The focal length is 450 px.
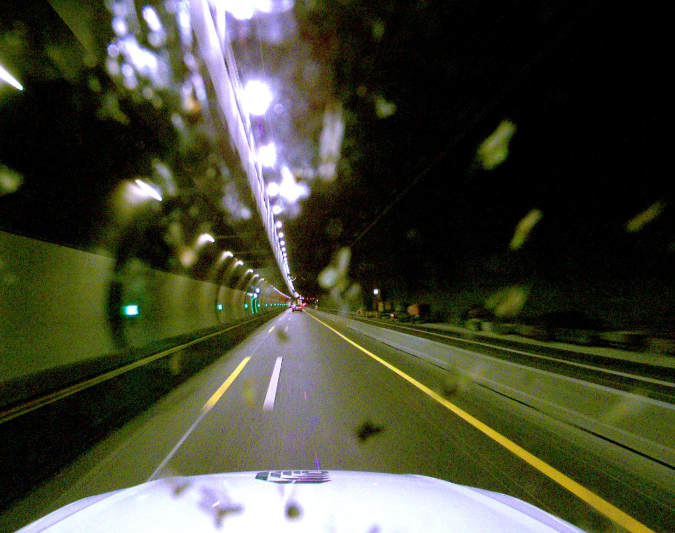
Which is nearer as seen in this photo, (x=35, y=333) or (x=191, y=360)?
(x=35, y=333)

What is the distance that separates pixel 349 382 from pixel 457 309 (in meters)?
23.1

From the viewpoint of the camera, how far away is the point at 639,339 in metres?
13.3

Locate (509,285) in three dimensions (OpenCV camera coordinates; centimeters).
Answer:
(838, 99, 2350)

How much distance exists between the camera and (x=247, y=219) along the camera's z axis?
19100mm

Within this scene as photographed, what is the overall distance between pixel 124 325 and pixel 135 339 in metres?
0.87

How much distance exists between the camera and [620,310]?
52.1 ft

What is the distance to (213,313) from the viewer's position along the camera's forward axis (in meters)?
32.3

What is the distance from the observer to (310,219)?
36107 mm

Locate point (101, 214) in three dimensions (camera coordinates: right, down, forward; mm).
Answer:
(-6548, -1427, 11725)

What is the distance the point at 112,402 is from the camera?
657 cm

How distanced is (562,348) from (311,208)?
787 inches

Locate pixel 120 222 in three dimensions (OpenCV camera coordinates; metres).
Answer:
(-6.63, -1.34, 12.97)

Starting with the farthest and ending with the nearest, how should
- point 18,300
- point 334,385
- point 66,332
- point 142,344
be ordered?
point 142,344
point 66,332
point 18,300
point 334,385

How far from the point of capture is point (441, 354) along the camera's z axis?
10.7 metres

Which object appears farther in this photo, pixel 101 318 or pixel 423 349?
pixel 101 318

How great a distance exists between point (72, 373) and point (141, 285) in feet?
26.9

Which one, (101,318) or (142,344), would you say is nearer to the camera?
(101,318)

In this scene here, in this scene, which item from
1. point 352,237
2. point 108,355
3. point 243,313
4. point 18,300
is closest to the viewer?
point 18,300

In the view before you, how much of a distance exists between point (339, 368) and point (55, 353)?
694 centimetres

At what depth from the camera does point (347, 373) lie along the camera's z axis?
377 inches

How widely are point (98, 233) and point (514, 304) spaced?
1901cm

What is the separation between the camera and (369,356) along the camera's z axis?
1273cm
